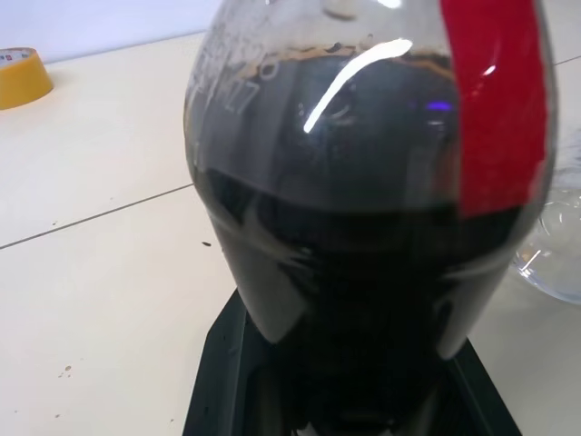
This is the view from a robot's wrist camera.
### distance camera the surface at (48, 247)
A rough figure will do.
210 mm

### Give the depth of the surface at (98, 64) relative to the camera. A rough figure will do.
461 mm

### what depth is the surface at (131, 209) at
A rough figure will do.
230 mm

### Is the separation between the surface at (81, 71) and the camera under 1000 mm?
yes

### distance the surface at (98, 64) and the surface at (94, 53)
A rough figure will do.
52 mm

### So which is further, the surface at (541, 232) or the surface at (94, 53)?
the surface at (94, 53)

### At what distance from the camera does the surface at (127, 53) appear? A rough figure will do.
486 mm

